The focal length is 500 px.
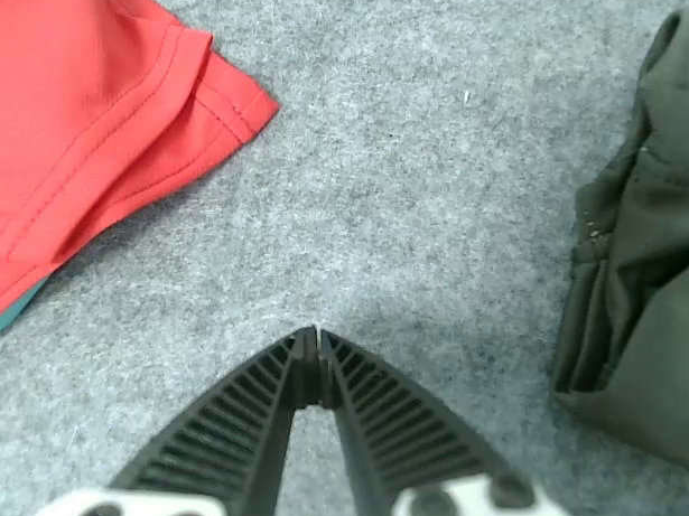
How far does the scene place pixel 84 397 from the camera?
0.160m

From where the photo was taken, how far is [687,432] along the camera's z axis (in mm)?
110

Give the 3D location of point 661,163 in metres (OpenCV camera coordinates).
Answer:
(0.072, -0.021, 0.114)

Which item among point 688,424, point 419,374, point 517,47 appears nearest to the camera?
point 688,424

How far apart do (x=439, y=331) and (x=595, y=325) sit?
0.138ft

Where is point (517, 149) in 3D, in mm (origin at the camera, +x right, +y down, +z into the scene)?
(56, -35, 163)

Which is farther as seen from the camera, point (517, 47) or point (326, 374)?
point (517, 47)

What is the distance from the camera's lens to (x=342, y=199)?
6.54 inches

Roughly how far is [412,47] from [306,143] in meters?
0.051

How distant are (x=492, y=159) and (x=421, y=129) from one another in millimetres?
25

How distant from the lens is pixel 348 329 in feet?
0.508

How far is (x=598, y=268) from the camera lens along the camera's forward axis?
0.134 metres

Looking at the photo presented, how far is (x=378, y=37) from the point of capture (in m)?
0.180

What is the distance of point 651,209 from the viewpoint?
0.389ft

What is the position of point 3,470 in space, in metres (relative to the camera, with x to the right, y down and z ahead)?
(-0.106, 0.066, 0.157)

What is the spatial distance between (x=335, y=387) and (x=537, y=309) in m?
0.073

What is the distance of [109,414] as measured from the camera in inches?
6.19

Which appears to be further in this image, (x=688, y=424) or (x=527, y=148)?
(x=527, y=148)

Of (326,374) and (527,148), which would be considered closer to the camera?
(326,374)

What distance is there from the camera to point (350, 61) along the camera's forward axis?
179 millimetres

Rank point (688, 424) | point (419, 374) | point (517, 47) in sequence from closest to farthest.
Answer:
point (688, 424) → point (419, 374) → point (517, 47)

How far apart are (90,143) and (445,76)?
11.5cm

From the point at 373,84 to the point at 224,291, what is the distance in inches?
3.43
